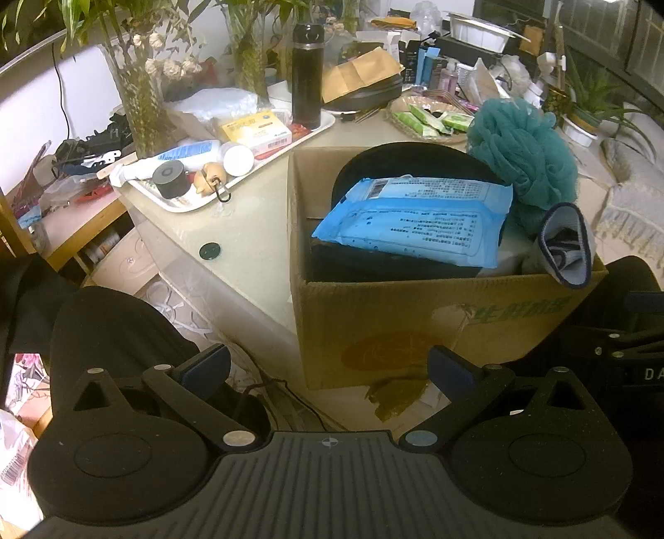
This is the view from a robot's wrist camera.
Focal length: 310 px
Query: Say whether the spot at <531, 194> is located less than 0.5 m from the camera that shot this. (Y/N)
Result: Y
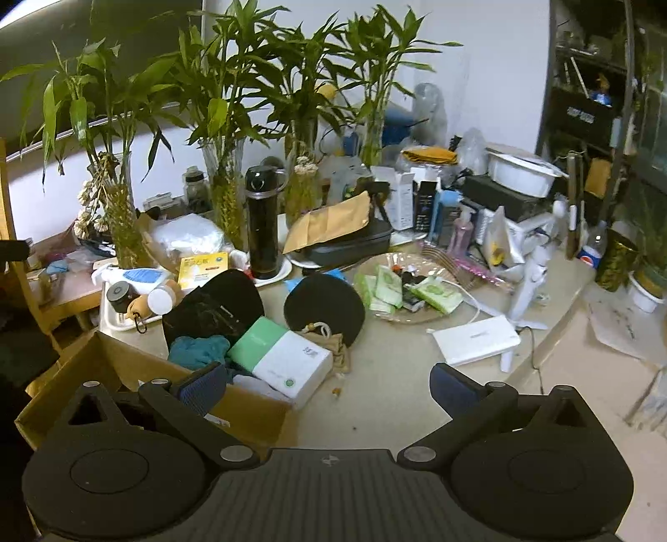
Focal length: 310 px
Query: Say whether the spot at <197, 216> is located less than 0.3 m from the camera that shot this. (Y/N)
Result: N
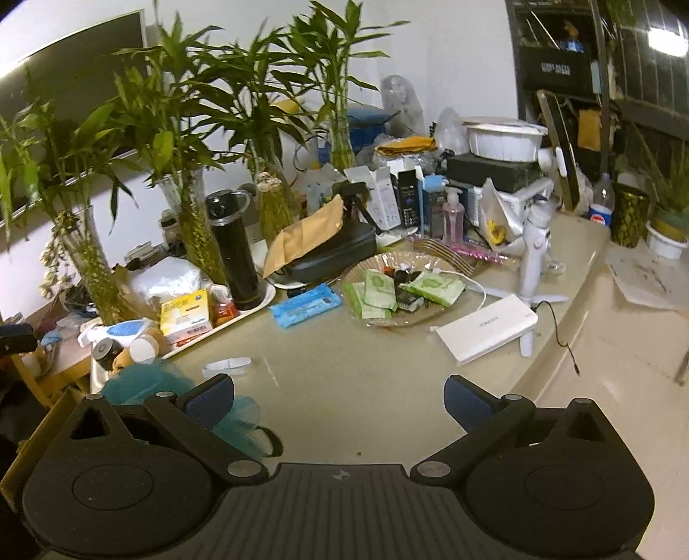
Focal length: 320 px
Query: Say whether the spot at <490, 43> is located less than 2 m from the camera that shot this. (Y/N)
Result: Y
